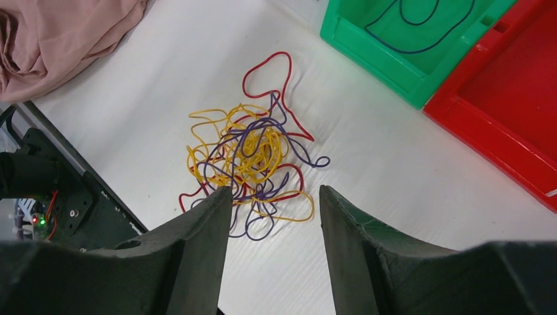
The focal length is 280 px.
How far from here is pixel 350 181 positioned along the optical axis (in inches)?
11.03

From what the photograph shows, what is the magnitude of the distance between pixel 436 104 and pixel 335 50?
0.124 metres

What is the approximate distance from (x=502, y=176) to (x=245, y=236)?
247mm

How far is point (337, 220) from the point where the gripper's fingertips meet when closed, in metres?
0.048

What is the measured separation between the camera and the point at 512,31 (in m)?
0.189

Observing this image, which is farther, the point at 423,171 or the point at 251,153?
the point at 251,153

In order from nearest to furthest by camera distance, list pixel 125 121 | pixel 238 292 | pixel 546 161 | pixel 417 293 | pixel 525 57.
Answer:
pixel 417 293 → pixel 546 161 → pixel 525 57 → pixel 238 292 → pixel 125 121

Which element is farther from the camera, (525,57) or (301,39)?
(301,39)

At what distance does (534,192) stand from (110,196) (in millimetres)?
458

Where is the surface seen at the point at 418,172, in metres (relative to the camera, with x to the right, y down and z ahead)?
(0.130, 0.013, 0.260)

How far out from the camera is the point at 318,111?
0.989 feet

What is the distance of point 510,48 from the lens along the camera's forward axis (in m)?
0.245

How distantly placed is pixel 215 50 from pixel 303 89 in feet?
0.437

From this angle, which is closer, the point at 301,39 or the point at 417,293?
the point at 417,293

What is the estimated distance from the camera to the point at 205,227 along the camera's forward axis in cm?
9.7

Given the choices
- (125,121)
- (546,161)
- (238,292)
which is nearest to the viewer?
(546,161)

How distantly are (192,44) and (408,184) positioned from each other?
1.027ft

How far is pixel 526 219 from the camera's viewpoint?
0.747 ft

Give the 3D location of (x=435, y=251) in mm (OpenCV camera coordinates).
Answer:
(36, 21, 64)

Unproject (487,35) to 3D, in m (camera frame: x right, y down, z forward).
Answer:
(0.138, -0.081, 0.185)

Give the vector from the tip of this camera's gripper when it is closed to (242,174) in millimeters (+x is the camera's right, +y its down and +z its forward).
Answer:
(-36, 1, 162)

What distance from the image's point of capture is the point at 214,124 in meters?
0.345

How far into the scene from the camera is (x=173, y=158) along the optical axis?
14.16 inches

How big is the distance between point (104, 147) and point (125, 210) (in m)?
0.101

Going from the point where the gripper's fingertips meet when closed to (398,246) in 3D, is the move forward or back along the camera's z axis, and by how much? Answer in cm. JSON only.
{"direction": "back", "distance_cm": 7.8}

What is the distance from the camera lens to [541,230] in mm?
224

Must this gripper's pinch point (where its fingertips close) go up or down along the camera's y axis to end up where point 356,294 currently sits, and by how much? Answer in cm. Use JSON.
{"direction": "down", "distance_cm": 2.3}
